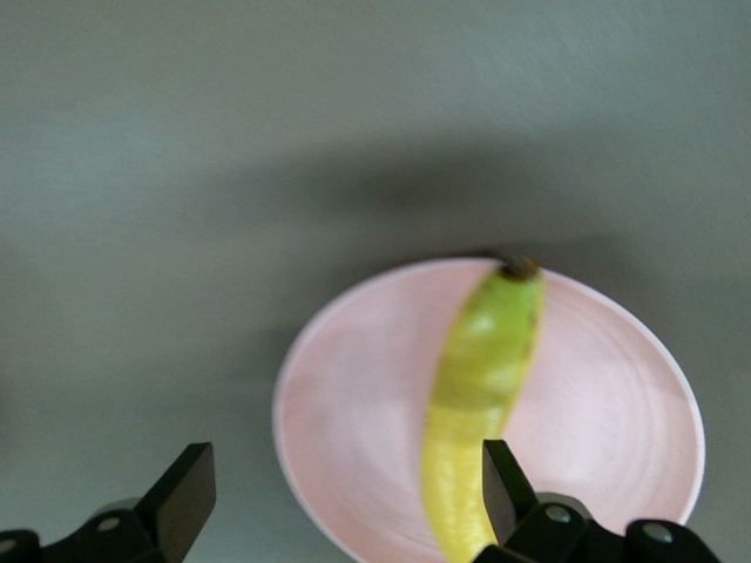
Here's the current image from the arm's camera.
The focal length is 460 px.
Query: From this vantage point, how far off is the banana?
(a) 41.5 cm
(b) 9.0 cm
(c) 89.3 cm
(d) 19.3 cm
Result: (d)
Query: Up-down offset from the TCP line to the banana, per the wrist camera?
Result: Up by 0.7 cm
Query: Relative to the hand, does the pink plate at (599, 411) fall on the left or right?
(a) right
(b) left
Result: (a)
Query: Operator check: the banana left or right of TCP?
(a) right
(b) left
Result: (a)
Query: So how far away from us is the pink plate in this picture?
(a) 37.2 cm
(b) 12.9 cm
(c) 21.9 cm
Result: (c)
